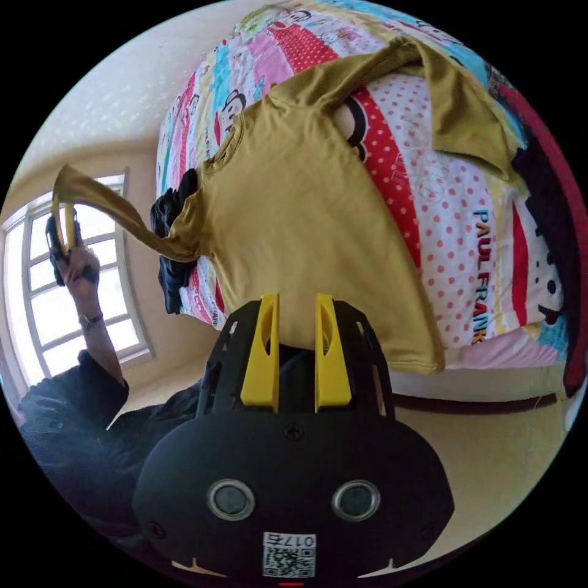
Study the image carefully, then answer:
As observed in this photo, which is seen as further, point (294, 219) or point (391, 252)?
point (294, 219)

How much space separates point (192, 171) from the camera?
458 millimetres

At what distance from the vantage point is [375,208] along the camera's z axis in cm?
18.2

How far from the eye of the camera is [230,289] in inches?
16.90

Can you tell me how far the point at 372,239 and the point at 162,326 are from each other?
1.894 m

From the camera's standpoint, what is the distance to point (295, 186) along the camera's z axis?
0.246 m

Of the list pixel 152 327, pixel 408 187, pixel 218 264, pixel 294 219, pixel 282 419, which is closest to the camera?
pixel 282 419

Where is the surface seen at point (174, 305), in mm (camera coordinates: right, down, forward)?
(-680, 39, 862)

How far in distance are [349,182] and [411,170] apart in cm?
8.7

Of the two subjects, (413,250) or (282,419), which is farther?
(413,250)

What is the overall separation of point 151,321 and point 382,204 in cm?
190.6

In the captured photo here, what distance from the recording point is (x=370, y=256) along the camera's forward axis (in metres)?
0.201

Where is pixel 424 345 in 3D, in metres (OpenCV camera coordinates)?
(0.168, 0.058, 0.174)

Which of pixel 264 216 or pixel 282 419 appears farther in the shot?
pixel 264 216

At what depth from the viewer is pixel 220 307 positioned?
0.511 meters

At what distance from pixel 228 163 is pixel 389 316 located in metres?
0.493

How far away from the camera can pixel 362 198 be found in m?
0.188

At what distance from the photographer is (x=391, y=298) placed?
0.197 meters

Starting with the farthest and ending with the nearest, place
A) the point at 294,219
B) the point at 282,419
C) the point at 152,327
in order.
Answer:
1. the point at 152,327
2. the point at 294,219
3. the point at 282,419

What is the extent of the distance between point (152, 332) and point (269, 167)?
1.808 metres

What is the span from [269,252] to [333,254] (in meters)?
0.140

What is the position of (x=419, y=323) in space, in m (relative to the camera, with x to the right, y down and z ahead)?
(0.156, 0.029, 0.174)

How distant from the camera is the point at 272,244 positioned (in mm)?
314
